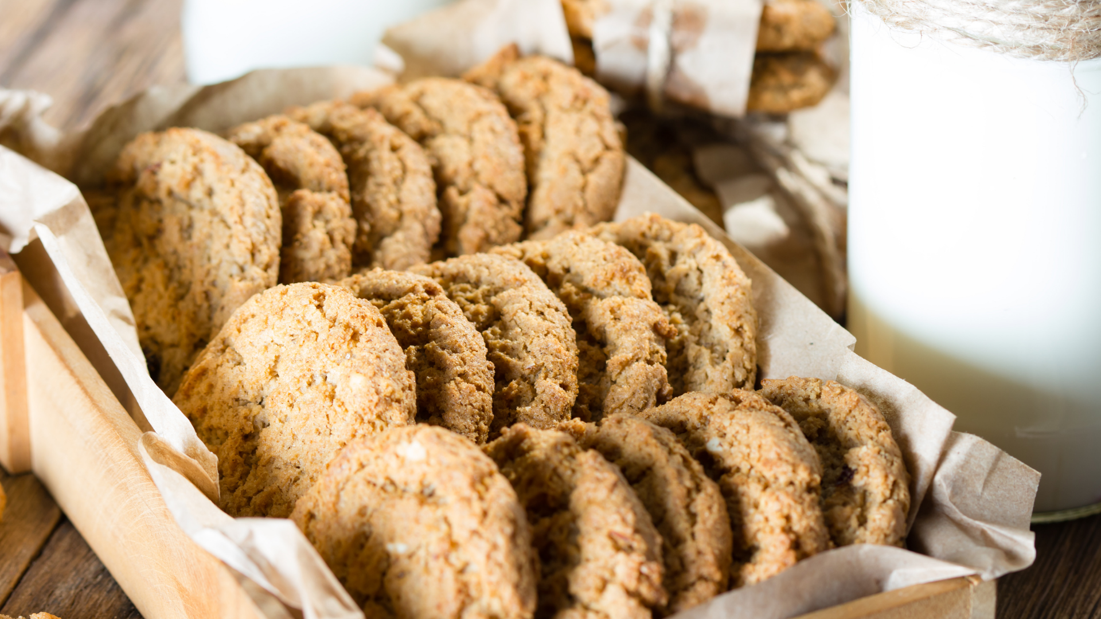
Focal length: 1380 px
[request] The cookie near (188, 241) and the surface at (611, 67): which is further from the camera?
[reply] the surface at (611, 67)
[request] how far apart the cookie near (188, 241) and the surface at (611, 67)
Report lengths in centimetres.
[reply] 14.4 centimeters
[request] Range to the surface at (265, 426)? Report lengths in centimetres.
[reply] 29.4 centimeters
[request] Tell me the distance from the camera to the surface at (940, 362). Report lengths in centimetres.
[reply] 32.6 centimeters
